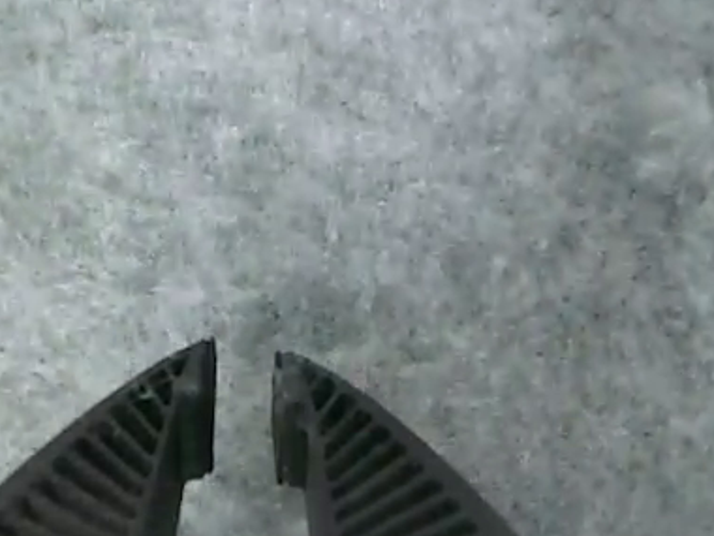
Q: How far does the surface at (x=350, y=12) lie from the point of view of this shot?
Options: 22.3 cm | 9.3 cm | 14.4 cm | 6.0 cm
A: 14.4 cm
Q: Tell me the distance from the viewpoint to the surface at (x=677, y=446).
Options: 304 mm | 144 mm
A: 144 mm
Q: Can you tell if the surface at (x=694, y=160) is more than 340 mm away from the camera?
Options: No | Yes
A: No
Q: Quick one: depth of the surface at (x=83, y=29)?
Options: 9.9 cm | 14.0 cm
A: 14.0 cm
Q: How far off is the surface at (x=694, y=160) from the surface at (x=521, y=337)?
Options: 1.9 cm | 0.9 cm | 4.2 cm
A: 4.2 cm
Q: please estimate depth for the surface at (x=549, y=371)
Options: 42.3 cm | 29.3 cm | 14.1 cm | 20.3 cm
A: 14.1 cm
